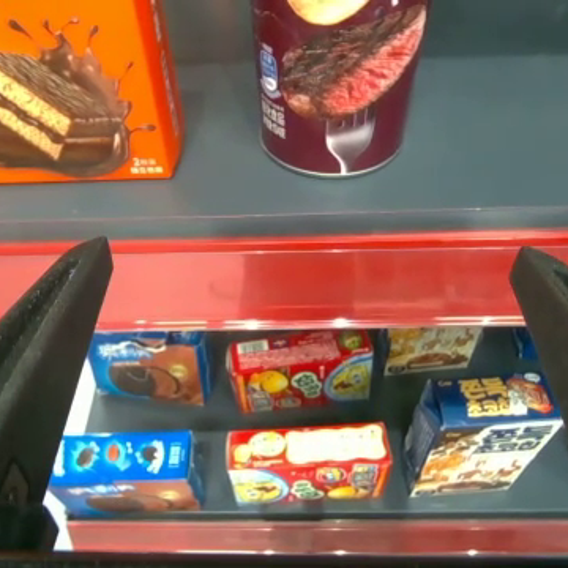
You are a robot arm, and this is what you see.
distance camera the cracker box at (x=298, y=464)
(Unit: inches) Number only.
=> 18.5
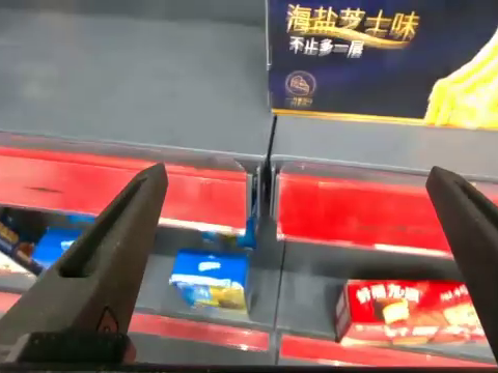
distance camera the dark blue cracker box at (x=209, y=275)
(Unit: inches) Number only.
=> 17.8
